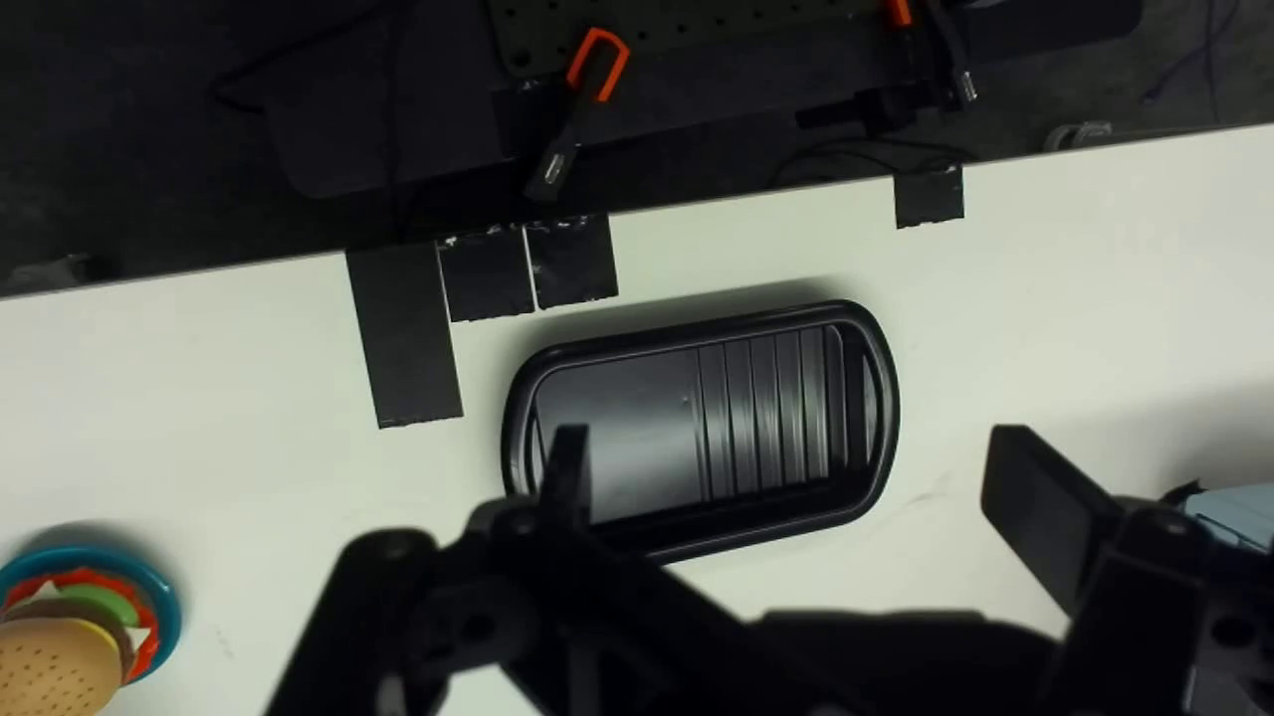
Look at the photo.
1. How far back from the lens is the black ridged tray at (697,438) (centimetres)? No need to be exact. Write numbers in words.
forty-eight centimetres
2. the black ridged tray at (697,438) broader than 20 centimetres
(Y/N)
N
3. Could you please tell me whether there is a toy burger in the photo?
Yes, there is.
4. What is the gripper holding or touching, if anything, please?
Nothing that can be seen
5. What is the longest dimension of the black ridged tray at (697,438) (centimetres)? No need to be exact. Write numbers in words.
twenty-six centimetres
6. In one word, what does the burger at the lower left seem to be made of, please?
Plastic
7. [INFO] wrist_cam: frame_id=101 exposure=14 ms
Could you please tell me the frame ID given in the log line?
It is 101.
